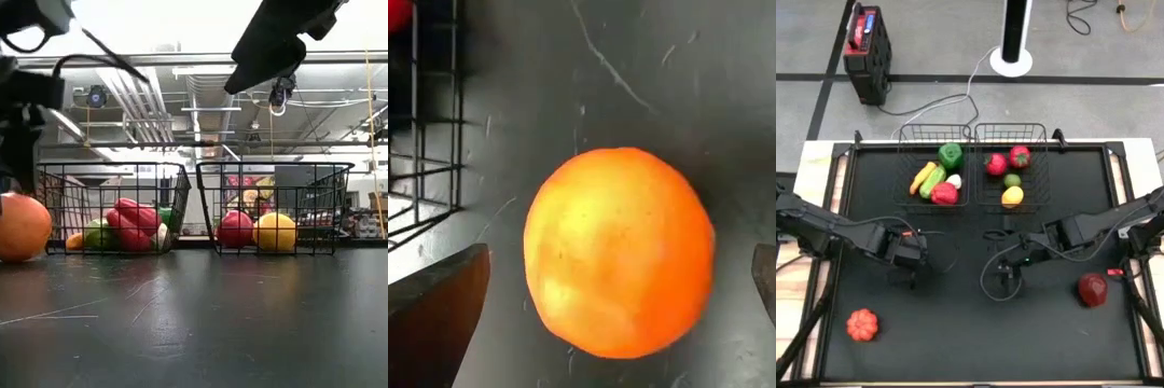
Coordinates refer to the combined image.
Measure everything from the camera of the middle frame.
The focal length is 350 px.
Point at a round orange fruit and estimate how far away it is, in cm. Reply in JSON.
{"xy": [610, 237], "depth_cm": 10.0}
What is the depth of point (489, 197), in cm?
19.5
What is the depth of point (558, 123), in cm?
17.3
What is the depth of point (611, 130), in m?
0.163
